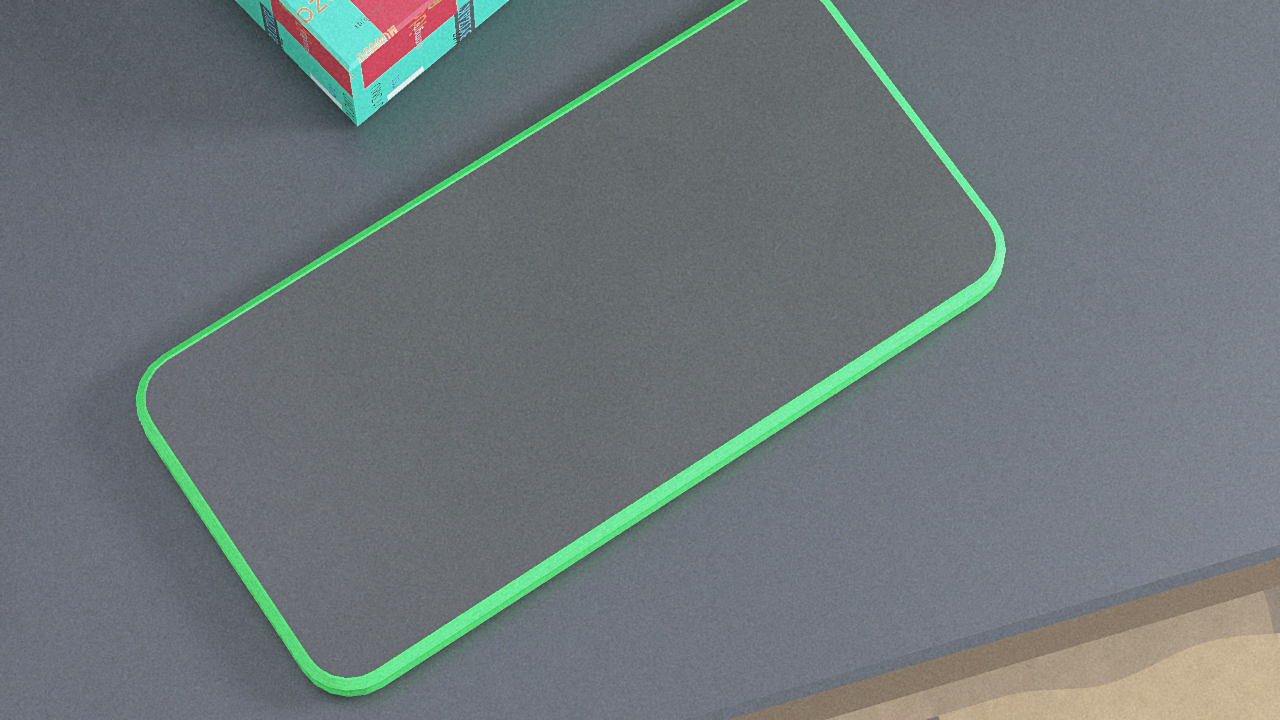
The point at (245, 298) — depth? It's roughly 71.4 centimeters from the lens.
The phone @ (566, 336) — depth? It's roughly 70.4 centimeters from the lens.
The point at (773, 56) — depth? It's roughly 72.3 centimeters from the lens.
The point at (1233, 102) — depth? It's roughly 73.0 centimeters from the lens.
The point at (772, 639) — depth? It's roughly 69.3 centimeters from the lens.
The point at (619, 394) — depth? It's roughly 70.0 centimeters from the lens.
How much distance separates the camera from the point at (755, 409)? Around 69.9 centimeters.
